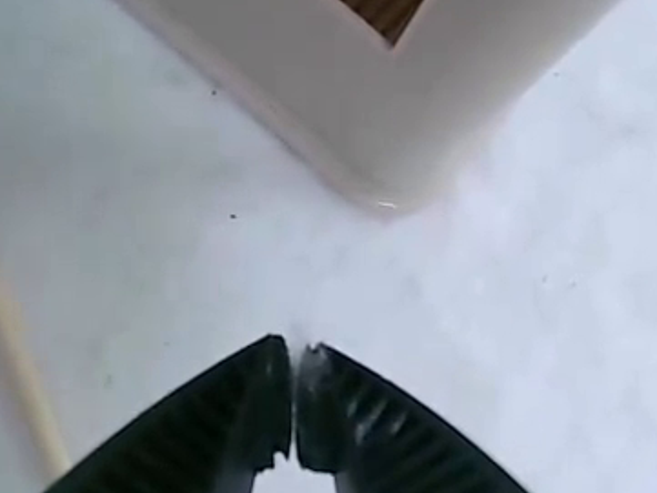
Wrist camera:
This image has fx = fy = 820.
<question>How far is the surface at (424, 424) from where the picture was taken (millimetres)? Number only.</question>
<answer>113</answer>
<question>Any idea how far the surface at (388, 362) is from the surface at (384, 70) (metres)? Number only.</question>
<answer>0.073</answer>
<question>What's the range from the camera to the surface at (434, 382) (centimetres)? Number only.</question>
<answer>20.2</answer>
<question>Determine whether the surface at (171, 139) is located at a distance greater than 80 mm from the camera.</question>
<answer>Yes.</answer>
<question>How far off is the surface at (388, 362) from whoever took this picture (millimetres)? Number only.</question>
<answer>201</answer>
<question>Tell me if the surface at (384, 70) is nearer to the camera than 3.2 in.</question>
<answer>No.</answer>
